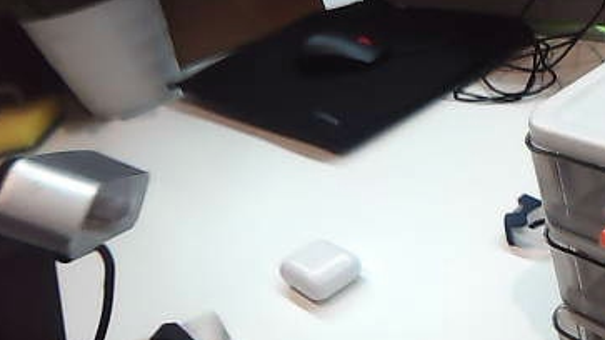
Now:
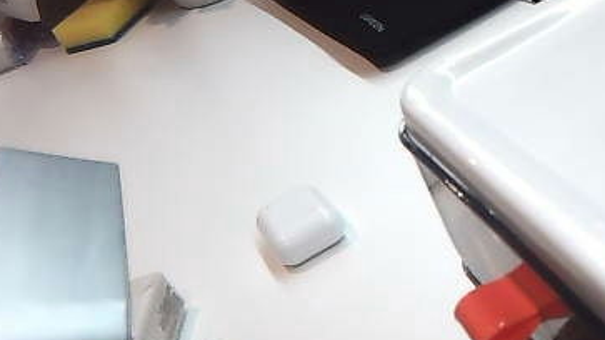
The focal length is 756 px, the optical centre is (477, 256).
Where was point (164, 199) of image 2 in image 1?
[162, 271]
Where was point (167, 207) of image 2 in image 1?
[169, 277]
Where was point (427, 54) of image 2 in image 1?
[377, 142]
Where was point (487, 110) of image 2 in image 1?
[598, 124]
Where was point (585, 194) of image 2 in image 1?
out of view
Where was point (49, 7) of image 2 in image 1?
out of view
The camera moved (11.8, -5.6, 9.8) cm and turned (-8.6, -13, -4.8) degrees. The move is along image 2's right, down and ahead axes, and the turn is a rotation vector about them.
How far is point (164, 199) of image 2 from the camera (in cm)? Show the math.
Match in image 1: (162, 271)
Lens distortion: small
Corrected for the turn = (162, 271) rotated by (8.6, 13, 4.8) degrees = (351, 141)
Disparity in x = 351 - 164 = 187 px
Pixels from centre = 351 - 477 = -126 px
Depth = (focal length * move right - pixels from centre * move ahead) / disparity = (756 * 11.8 - (-126) * 9.8) / 187 = (8920.8 - (-1234.8)) / 187 = 10155.6 / 187 = 54.3 cm
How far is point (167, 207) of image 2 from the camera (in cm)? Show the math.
Match in image 1: (169, 277)
Lens distortion: small
Corrected for the turn = (169, 277) rotated by (8.6, 13, 4.8) degrees = (357, 147)
Disparity in x = 357 - 167 = 190 px
Pixels from centre = 357 - 477 = -120 px
Depth = (focal length * move right - pixels from centre * move ahead) / disparity = (756 * 11.8 - (-120) * 9.8) / 190 = (8920.8 - (-1176)) / 190 = 10096.8 / 190 = 53.1 cm
